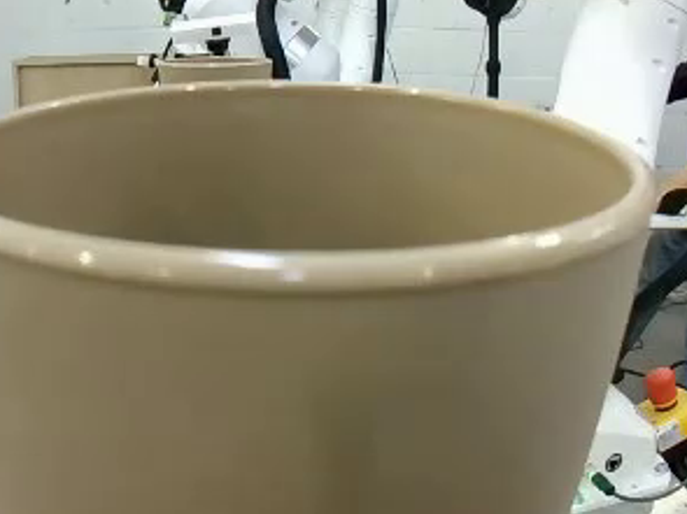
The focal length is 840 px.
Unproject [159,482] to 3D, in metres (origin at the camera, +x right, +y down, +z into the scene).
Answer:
(-0.014, 0.018, 0.063)

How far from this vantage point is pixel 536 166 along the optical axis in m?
0.104

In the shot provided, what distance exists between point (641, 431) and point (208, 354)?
36.73 inches

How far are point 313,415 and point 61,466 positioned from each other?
0.074 feet

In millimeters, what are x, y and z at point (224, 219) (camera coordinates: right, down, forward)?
(-17, -5, 122)

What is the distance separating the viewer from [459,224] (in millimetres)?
115

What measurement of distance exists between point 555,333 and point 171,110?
0.226 feet

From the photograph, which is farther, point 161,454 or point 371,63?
point 371,63

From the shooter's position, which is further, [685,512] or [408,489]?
[685,512]

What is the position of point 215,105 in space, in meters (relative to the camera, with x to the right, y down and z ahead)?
(-0.018, -0.021, 0.117)

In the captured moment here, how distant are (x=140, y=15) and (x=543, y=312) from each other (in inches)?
140.49

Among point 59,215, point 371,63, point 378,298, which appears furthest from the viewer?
point 371,63

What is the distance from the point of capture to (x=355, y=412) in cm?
6.1

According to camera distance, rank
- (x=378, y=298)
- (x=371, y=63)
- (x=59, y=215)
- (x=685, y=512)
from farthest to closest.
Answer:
(x=371, y=63), (x=685, y=512), (x=59, y=215), (x=378, y=298)

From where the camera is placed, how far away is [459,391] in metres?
0.063

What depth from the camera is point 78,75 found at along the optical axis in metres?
2.151

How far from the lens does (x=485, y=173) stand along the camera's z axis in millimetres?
112

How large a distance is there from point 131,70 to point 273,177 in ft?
7.056

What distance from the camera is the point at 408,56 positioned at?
128.52 inches

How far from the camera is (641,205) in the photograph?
7.3cm

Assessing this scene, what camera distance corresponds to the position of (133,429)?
6.2cm
